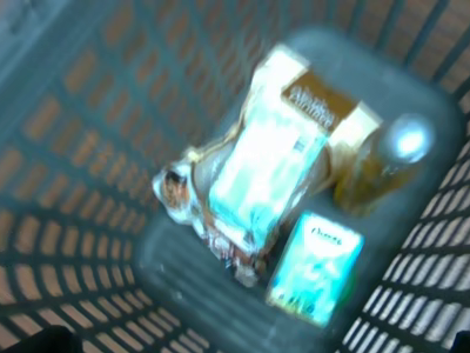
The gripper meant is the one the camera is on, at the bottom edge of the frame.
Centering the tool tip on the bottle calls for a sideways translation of 8.9 cm to the right.
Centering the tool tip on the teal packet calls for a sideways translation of 5.0 cm to the right.
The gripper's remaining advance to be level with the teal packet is 17.8 cm.
